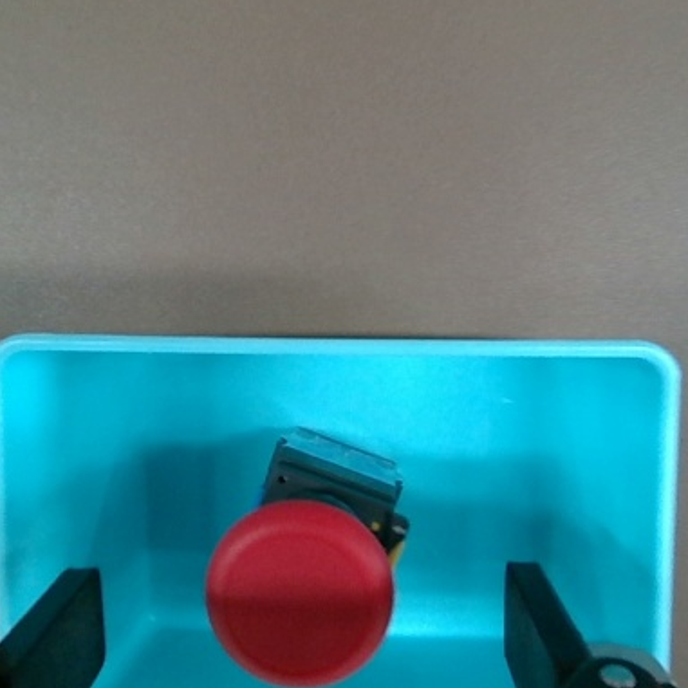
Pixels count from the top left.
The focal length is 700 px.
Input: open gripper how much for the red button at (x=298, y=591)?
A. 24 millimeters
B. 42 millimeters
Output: B.
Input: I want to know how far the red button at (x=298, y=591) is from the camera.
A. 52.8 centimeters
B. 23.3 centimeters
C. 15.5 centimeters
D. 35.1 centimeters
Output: C.
